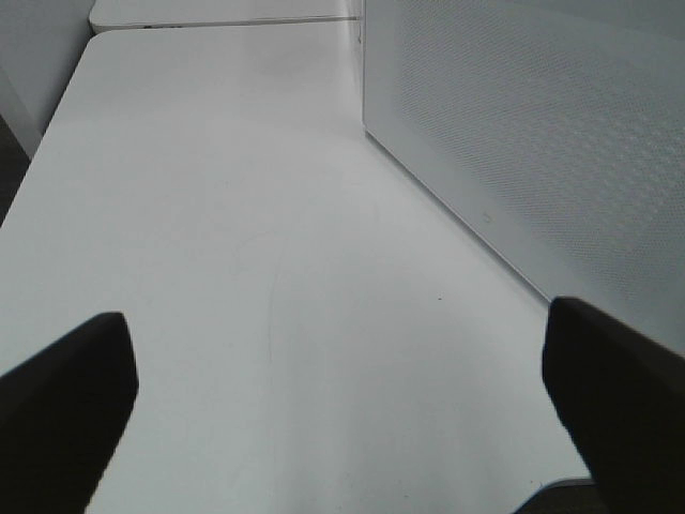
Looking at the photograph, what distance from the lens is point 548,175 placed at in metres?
0.351

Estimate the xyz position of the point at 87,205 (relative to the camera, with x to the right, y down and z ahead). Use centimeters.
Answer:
(-23.8, -2.7, 50.0)

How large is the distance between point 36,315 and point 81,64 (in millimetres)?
358

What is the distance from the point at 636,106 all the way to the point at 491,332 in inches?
7.66

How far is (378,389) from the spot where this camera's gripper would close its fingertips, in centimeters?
27.0

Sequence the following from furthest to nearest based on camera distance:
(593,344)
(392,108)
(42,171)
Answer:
(42,171) > (392,108) > (593,344)

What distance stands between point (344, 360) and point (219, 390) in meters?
0.092

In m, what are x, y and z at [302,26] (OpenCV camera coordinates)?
(-0.050, -0.270, 0.692)

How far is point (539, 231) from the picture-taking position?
383mm

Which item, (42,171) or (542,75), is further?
(42,171)

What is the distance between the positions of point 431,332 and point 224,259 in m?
0.185

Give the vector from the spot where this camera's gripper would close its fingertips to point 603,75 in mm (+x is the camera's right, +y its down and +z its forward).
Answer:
(140, -116, 164)

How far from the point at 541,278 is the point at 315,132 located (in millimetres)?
274

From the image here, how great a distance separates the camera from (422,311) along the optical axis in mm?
417

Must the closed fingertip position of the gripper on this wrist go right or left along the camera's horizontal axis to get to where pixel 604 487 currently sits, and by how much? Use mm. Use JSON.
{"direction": "right", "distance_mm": 50}

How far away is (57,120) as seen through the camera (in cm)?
58.1

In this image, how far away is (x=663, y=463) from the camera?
83mm

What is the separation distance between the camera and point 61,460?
0.305 feet

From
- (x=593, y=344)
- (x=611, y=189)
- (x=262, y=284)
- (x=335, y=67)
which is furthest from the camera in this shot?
(x=335, y=67)

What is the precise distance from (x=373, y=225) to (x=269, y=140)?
157 mm

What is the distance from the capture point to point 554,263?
386mm

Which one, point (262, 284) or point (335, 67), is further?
point (335, 67)

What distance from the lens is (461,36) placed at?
0.363m

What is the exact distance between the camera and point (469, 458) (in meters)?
0.347

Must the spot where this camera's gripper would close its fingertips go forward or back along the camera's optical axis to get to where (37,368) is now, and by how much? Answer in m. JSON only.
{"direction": "back", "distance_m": 0.029}

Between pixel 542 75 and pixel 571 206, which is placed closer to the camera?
pixel 542 75

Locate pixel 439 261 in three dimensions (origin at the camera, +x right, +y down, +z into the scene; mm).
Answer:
(84, 24, 447)
